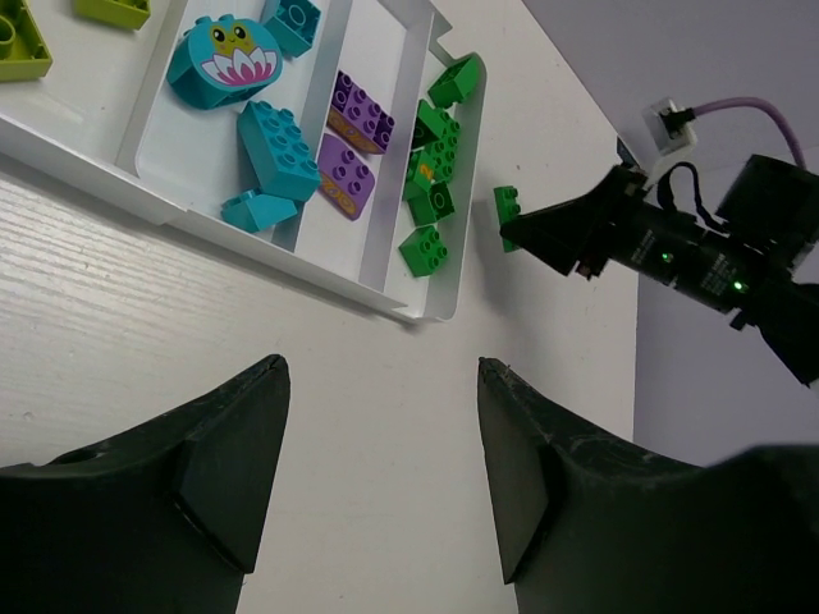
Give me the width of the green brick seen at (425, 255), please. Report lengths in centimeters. about 3.6 centimeters
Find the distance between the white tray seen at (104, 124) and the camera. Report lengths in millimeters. about 269 millimeters
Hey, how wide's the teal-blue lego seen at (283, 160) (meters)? about 0.034 meters
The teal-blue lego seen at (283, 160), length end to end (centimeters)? about 6.6 centimeters
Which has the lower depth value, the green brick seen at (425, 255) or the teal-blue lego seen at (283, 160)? the teal-blue lego
